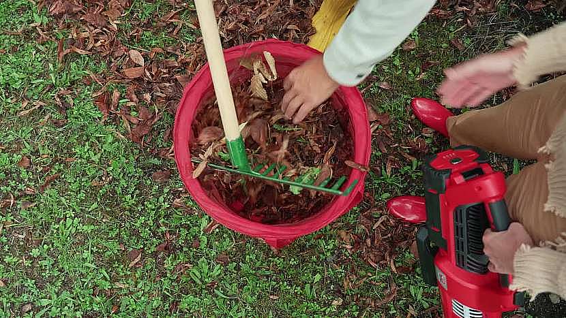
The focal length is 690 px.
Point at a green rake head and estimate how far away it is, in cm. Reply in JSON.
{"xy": [286, 180], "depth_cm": 133.3}
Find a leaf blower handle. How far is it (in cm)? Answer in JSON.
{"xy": [500, 226], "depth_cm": 135.3}
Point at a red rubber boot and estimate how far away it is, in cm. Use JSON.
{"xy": [408, 208], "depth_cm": 173.0}
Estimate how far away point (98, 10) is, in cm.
176.6
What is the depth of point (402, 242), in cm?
177.4
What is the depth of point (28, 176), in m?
1.74
